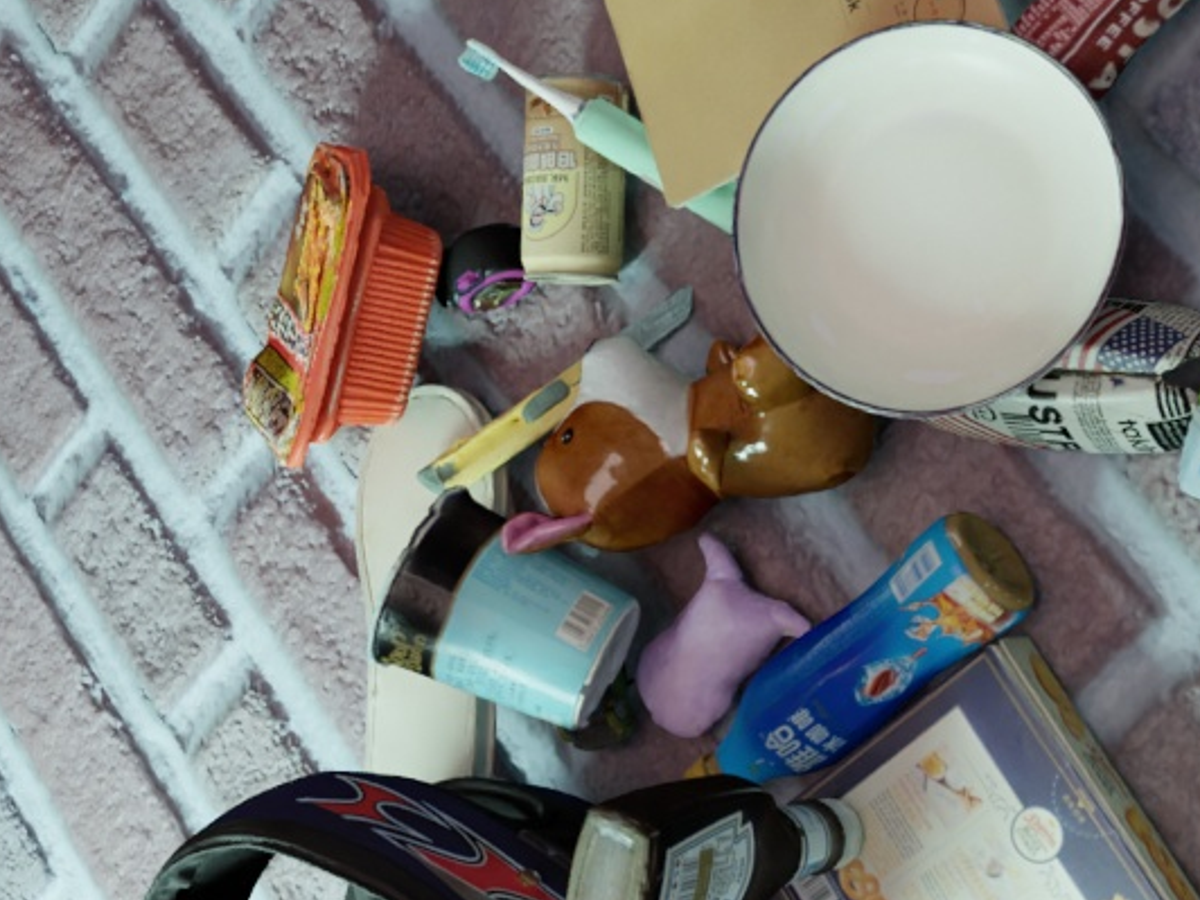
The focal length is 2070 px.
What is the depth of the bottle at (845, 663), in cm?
107.4
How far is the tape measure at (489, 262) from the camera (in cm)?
121.4
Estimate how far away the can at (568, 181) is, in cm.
118.1
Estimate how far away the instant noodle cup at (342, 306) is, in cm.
123.0
